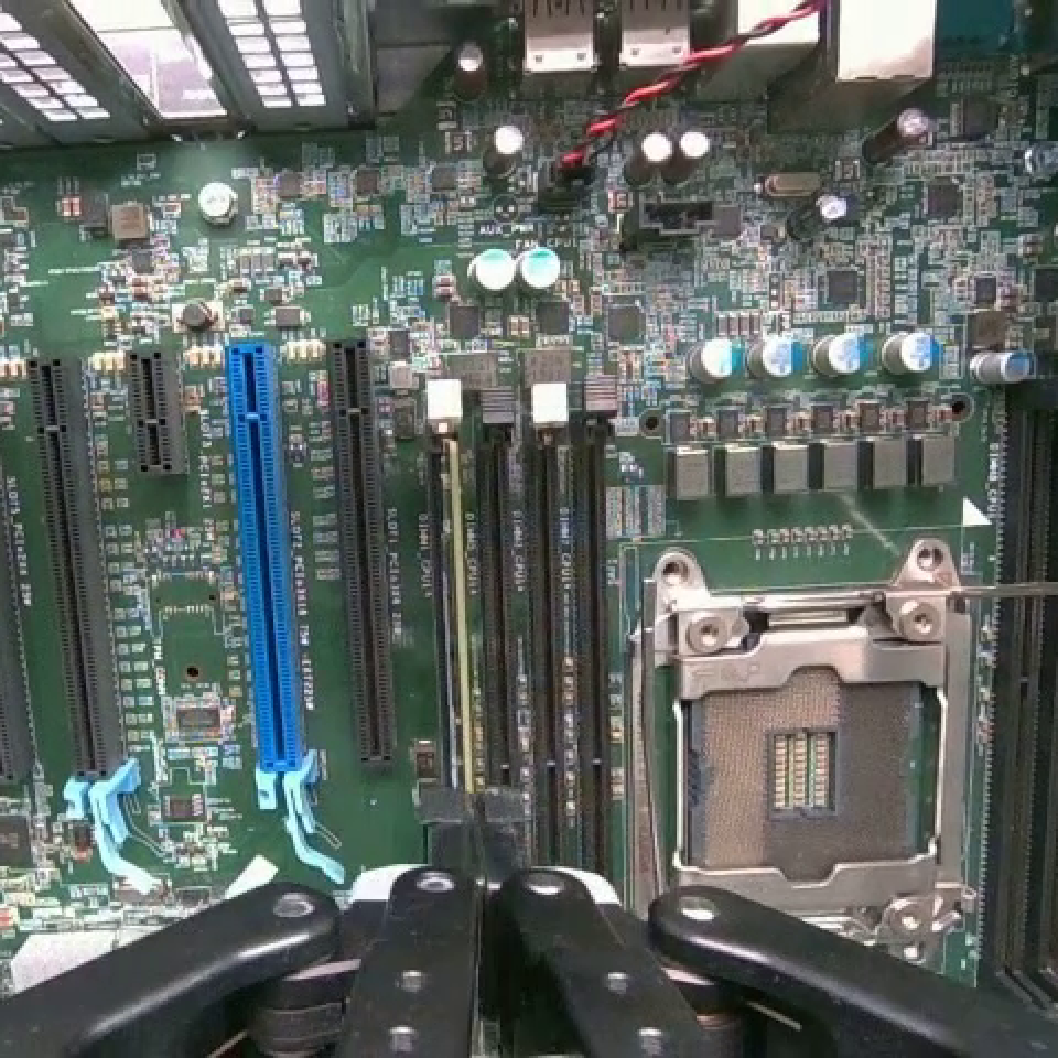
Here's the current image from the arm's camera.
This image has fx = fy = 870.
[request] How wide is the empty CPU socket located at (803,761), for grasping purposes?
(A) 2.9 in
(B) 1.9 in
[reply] B
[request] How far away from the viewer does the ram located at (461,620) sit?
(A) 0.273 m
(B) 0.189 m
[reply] B
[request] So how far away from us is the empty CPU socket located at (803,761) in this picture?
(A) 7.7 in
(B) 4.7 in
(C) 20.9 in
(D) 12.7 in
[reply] A
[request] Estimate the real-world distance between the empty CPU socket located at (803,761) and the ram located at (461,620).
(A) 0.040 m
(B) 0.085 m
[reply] B
